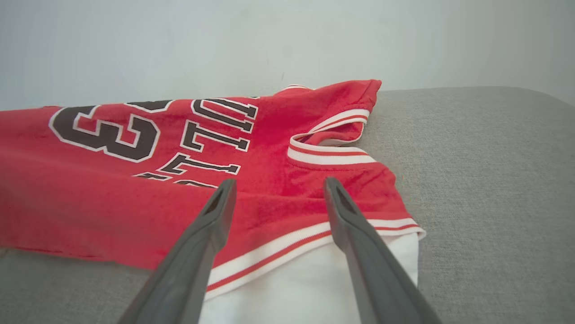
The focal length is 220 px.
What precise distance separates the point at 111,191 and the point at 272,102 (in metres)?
0.16

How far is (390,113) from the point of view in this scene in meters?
0.29

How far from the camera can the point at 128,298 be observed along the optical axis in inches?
5.93

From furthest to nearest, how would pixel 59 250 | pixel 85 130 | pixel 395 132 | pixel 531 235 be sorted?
1. pixel 395 132
2. pixel 85 130
3. pixel 59 250
4. pixel 531 235

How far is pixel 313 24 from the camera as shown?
473 mm

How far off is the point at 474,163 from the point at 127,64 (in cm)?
79.0

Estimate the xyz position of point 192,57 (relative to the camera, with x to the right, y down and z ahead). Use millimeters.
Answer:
(-248, -310, 552)

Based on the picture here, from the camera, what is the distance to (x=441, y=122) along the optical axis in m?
0.26

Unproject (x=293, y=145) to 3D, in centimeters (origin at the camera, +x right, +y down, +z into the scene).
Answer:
(0.3, -3.3, 21.1)

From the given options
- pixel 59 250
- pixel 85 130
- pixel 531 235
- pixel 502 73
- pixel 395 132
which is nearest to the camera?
pixel 531 235

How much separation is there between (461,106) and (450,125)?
2.79 inches

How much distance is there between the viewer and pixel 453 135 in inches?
9.35

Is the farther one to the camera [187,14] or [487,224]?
[187,14]

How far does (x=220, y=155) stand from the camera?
0.23 meters

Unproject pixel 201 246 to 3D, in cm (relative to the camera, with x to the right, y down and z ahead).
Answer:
(-3.0, 2.3, 7.5)

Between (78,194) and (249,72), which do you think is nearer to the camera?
(78,194)

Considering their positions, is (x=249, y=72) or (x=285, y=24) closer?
(x=285, y=24)

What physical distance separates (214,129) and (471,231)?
0.23 metres

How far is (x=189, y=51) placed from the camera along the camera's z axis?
0.55m

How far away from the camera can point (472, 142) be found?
0.735 ft

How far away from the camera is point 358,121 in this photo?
233 millimetres

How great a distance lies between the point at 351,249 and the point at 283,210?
96 mm

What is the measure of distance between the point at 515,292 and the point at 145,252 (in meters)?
0.24
